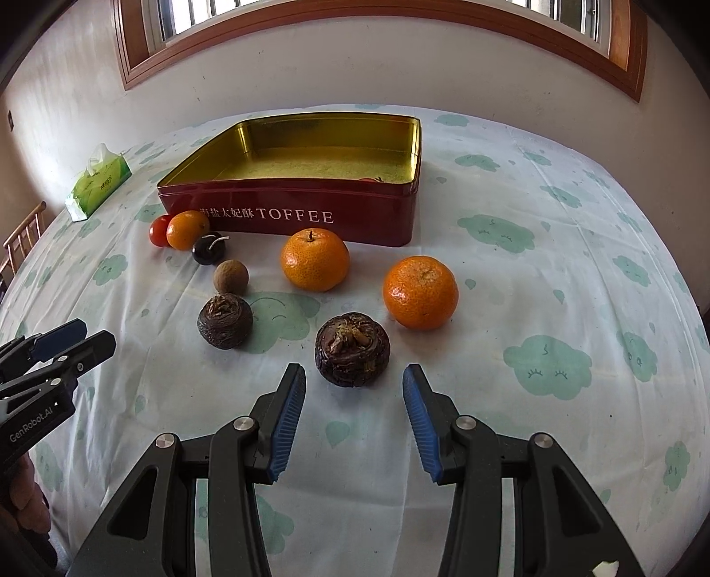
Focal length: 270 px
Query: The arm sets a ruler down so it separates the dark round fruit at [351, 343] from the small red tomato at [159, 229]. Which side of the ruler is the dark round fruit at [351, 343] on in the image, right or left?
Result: Right.
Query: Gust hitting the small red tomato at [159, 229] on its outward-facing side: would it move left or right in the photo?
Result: Right.
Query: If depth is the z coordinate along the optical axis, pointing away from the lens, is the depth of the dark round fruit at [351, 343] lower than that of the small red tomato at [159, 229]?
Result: Yes.
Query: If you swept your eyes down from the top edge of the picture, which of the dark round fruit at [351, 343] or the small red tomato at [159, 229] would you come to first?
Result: The small red tomato.
